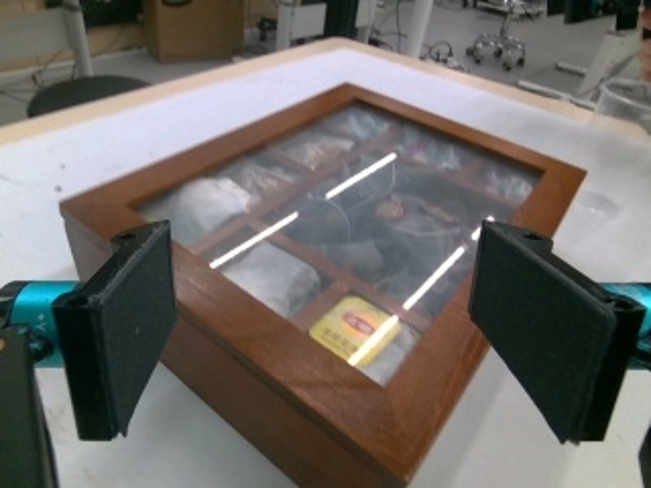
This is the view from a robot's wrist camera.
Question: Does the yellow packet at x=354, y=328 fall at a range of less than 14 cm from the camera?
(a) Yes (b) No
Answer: b

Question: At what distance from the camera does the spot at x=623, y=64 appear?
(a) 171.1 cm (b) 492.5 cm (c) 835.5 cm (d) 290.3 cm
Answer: d

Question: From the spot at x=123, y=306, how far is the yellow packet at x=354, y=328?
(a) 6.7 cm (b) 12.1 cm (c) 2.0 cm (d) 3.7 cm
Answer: b

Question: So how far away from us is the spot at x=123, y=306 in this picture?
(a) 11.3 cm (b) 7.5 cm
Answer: b

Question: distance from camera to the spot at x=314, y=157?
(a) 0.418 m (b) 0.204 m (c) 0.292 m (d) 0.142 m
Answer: c

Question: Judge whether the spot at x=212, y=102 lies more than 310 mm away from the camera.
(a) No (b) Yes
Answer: b

